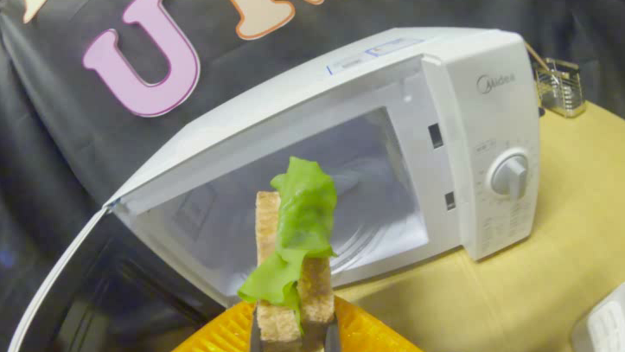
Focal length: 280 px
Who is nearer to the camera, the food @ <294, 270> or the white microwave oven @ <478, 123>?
food
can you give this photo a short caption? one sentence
a gripper holds bread and a green leaf in front of an open white microwave.
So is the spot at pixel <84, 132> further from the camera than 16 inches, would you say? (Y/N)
Y
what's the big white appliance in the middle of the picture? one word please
microwave
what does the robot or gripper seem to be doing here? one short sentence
it seems to be putting bread with a green leaf into an open microwave, or taking it out.
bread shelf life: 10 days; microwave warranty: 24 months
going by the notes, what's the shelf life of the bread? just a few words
10 days
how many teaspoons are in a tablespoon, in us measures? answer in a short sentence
there are 3 teaspoons in a us tablespoon.
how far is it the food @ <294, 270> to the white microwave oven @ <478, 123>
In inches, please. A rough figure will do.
7
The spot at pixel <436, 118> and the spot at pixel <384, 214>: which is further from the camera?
spot at pixel <384, 214>
